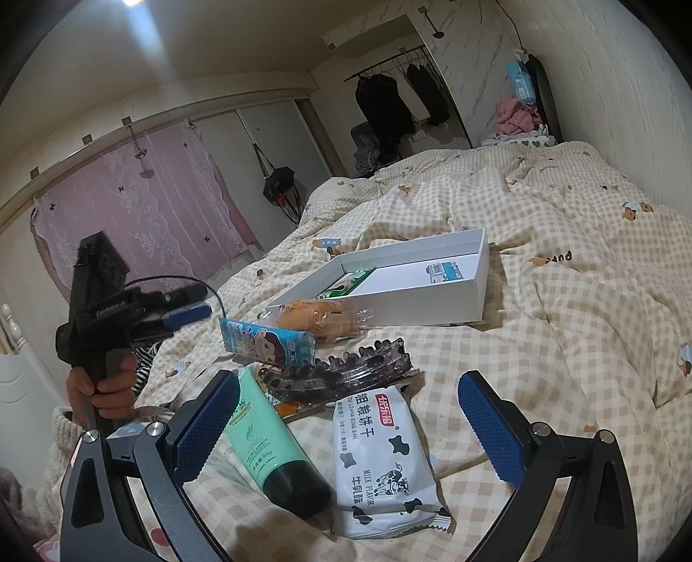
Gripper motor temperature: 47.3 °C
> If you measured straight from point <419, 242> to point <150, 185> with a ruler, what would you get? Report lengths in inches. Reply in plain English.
I get 69.4 inches.
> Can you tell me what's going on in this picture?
A gripper camera looks over a bed in a bedroom, where snacks, a tube and a shallow box lie on the quilt while a hand holds a black device at the left.
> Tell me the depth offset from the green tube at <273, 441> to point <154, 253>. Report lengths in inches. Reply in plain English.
It's 46.7 inches farther away.
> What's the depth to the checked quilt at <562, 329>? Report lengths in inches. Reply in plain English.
Close to 7.4 inches.
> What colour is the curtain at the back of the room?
Pale pink
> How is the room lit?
It is lit rather dimly, with a bright ceiling light glaring at the top left.
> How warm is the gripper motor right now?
47.3 °C
